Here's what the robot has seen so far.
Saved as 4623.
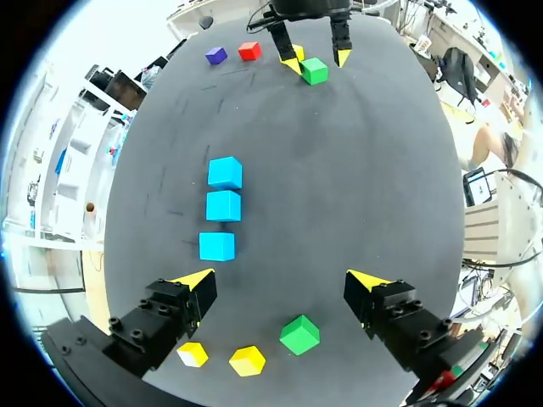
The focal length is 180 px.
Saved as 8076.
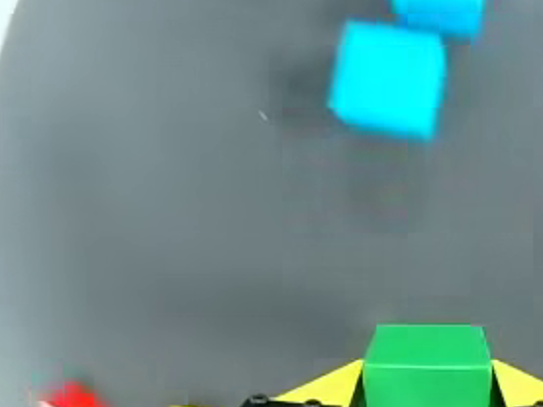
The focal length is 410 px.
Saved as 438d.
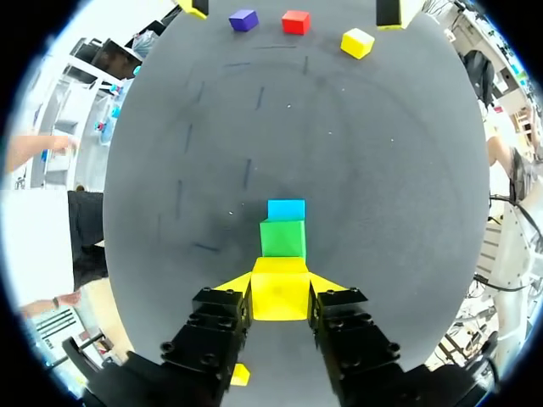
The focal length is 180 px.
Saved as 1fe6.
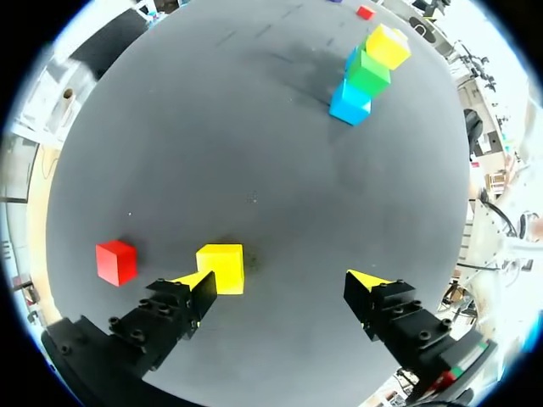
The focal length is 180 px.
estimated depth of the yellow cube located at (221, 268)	10.8 cm.
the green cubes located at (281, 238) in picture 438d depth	11.9 cm.
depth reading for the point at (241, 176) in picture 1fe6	14.0 cm.
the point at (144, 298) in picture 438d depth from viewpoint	20.7 cm.
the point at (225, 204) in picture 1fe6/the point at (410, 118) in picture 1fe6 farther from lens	The point at (410, 118) in picture 1fe6.
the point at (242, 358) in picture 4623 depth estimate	15.0 cm.
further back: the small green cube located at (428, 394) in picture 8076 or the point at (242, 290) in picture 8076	The point at (242, 290) in picture 8076.
